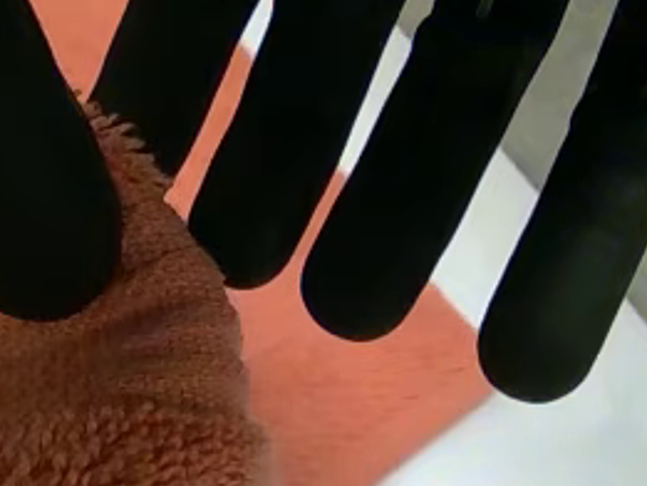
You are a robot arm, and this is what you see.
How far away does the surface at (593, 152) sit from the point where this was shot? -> 4.9 in
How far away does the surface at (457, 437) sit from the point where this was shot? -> 11.7 in
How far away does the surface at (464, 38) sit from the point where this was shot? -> 5.4 in
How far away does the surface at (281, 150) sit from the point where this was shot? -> 5.6 in
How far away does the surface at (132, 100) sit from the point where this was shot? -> 5.5 in
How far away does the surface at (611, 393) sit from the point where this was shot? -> 17.4 in
